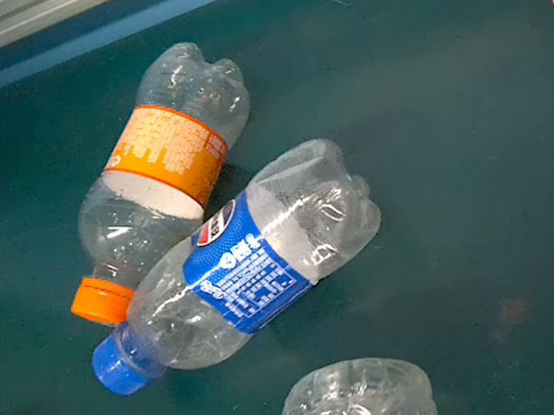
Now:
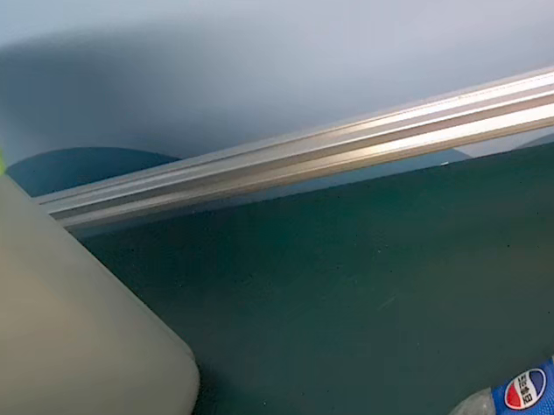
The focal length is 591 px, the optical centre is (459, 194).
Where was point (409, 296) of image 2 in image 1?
hidden
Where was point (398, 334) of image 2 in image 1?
hidden
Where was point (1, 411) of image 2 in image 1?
out of view
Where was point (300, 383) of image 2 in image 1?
[36, 276]
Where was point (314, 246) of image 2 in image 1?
[52, 126]
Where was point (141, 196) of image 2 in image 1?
out of view
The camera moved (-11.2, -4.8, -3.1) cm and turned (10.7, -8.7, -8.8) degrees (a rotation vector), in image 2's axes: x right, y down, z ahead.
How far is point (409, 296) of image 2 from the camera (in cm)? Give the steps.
Match in image 1: hidden, so can't triangulate
Depth ≈ 47.2 cm
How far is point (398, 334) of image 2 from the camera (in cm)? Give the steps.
Match in image 1: hidden, so can't triangulate
Depth ≈ 45.3 cm
